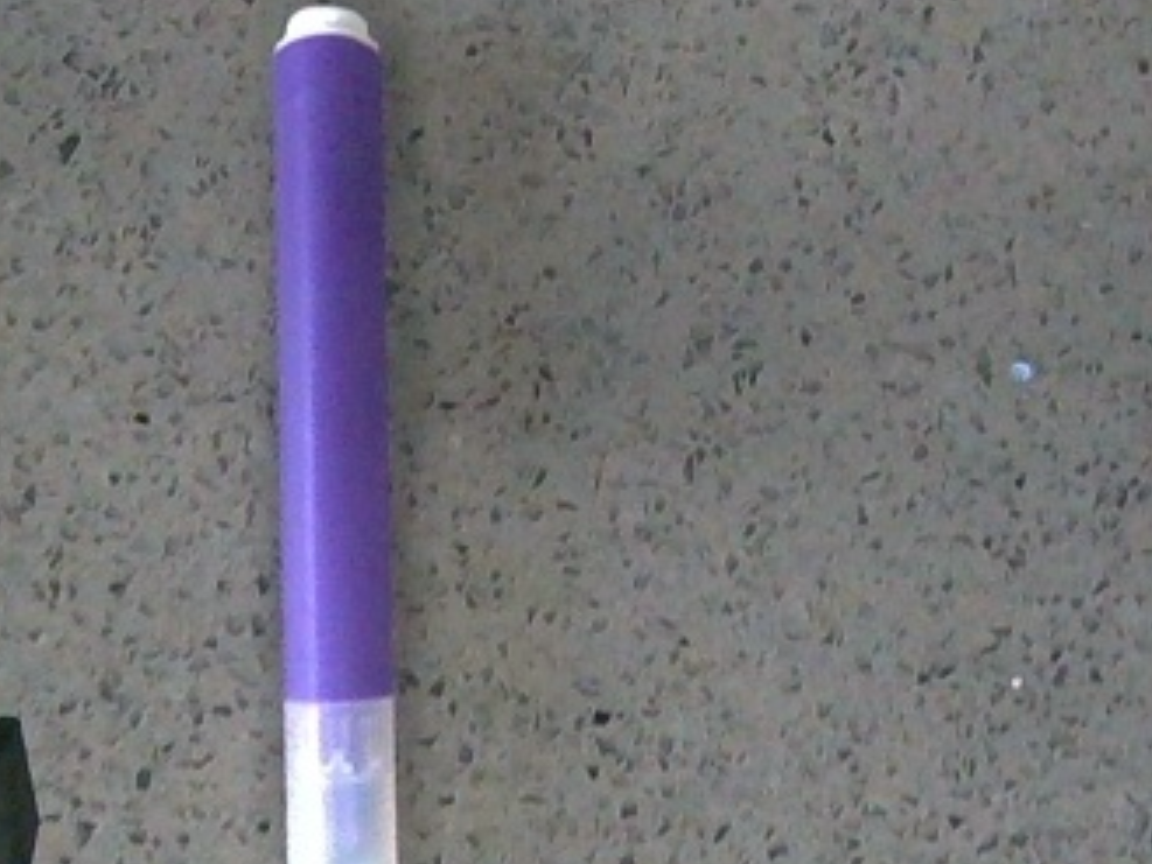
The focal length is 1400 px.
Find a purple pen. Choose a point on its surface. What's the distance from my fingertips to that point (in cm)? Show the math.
Where the fingertips would meet: pixel (577, 779), depth ≈ 10.2 cm
Purple pen: pixel (334, 414), depth ≈ 19.3 cm
Forward = object depth - fingertip depth = 19.3 - 10.2 = 9.1 cm
Right of the fingertips ≈ -2.5 cm
Down from the fingertips ≈ -3.1 cm
Distance = sqrt(forward^2 + right^2 + down^2) = sqrt(9.1^2 + (-2.5)^2 + (-3.1)^2) = 9.9 cm
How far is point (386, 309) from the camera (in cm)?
20.6
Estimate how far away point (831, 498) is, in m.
0.207
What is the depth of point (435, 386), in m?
0.206
